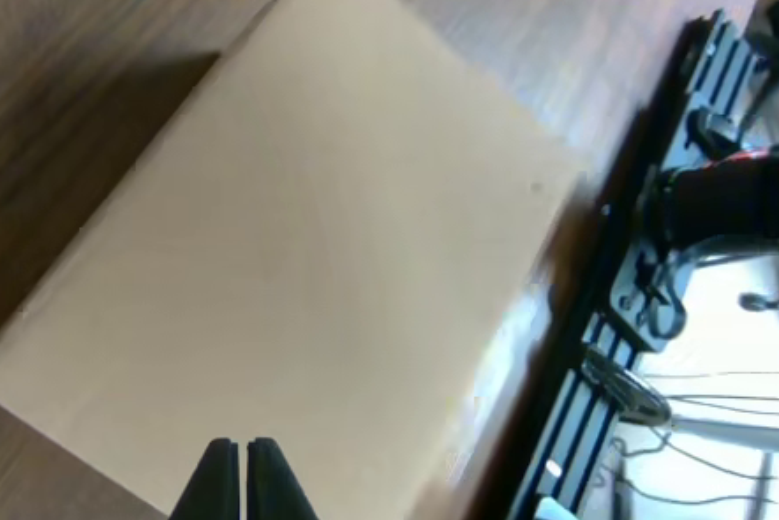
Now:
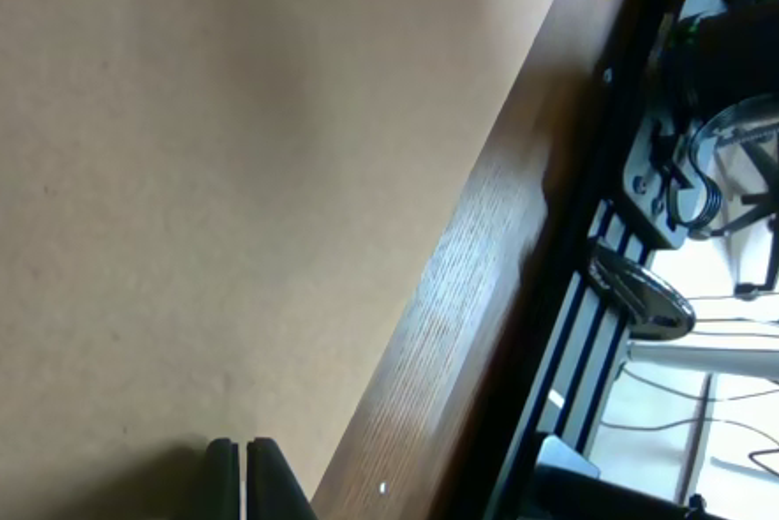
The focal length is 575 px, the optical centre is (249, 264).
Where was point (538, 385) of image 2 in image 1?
[538, 456]
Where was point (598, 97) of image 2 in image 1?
[596, 229]
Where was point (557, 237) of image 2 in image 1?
[558, 341]
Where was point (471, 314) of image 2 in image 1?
[487, 399]
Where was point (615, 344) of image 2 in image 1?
[606, 426]
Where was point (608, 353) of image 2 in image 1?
[600, 433]
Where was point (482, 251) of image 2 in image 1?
[495, 351]
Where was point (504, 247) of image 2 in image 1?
[514, 347]
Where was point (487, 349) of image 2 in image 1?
[499, 426]
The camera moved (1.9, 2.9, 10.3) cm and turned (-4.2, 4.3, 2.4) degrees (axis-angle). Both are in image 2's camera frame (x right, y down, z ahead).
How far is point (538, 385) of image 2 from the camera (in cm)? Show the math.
In image 1: (538, 456)
Lens distortion: small
Without the rotation = (538, 456) rotated by (4.2, -4.3, -2.4) degrees = (487, 394)
Disparity in x = 487 - 538 = -51 px
Pixels from centre = 487 - 249 = 238 px
Depth = (focal length * move right - pixels from centre * move ahead) / disparity = (575 * 1.9 - 238 * 10.3) / (-51) = (1092.5 - 2451.4) / (-51) = -1358.9 / (-51) = 26.6 cm
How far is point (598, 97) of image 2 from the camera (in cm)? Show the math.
In image 1: (596, 229)
Lens distortion: small
Without the rotation = (596, 229) rotated by (4.2, -4.3, -2.4) degrees = (539, 176)
Disparity in y = 176 - 97 = 79 px
Pixels from centre = 176 - 264 = -88 px
Depth = (focal length * move down - pixels from centre * move ahead) / disparity = (575 * 2.9 - (-88) * 10.3) / 79 = (1667.5 - (-906.4)) / 79 = 2573.9 / 79 = 32.6 cm
